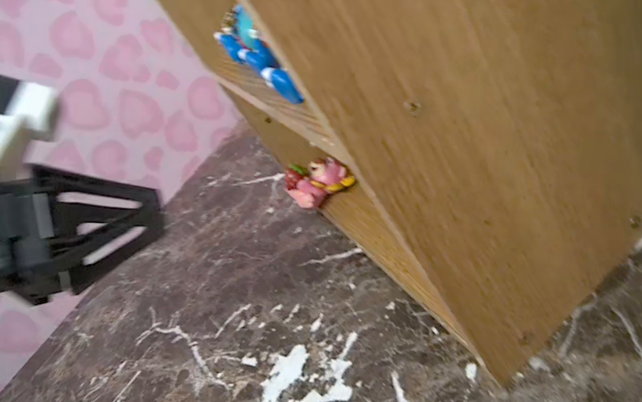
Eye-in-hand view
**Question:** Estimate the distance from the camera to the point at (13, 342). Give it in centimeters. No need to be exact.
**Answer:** 77cm

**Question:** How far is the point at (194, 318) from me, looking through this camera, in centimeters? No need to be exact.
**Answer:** 56cm

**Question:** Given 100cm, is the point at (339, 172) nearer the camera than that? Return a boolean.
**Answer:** true

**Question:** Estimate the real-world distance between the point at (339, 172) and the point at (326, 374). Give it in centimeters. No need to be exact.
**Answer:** 19cm

